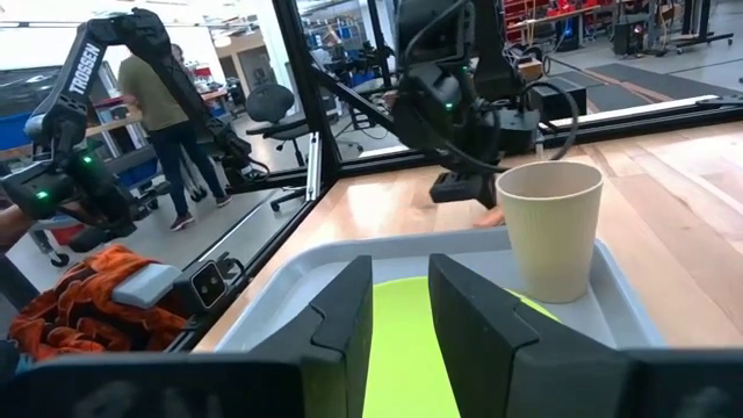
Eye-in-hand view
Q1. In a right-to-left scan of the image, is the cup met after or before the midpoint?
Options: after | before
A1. before

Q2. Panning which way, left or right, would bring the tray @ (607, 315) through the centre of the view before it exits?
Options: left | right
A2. right

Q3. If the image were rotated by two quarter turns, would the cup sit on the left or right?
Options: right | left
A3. left

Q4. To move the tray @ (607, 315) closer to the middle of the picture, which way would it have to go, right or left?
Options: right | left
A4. left

